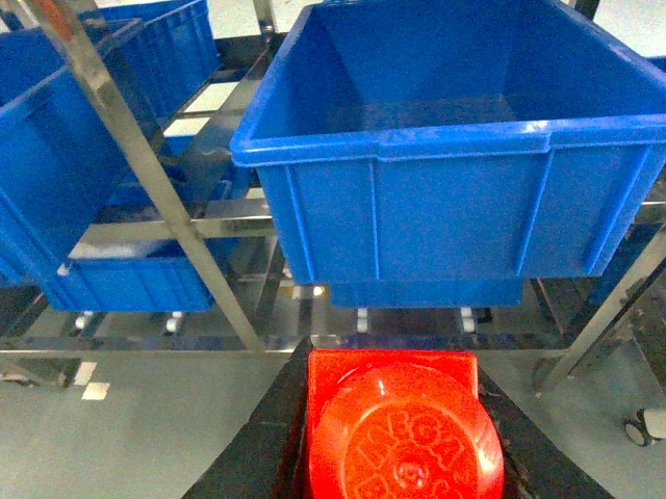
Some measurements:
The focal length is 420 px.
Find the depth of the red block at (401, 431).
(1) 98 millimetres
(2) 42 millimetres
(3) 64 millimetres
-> (3)
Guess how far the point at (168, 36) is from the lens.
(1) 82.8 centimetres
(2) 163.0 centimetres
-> (1)
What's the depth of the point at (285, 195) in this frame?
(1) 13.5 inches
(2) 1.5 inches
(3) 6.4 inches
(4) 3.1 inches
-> (1)
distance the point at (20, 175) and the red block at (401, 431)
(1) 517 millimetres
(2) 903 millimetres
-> (1)
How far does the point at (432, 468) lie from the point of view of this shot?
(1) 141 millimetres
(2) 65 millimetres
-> (2)
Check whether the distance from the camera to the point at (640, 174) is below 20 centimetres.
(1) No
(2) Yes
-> (1)
